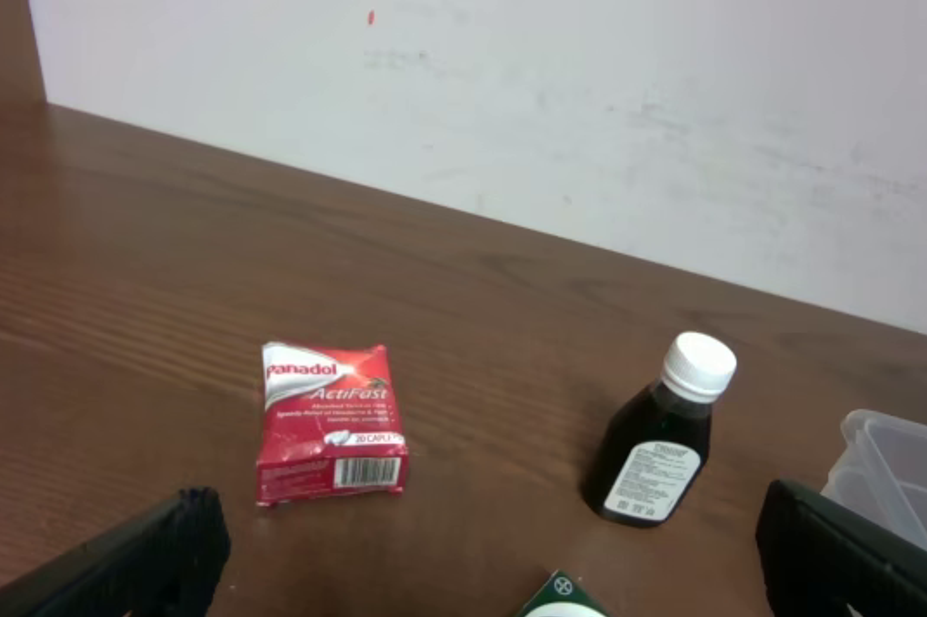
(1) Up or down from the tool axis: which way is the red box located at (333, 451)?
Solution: down
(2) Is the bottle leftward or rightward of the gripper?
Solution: right
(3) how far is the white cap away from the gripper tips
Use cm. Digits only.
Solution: 18.9
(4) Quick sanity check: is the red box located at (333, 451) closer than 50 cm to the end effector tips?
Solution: yes
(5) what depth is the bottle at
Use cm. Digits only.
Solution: 27.6
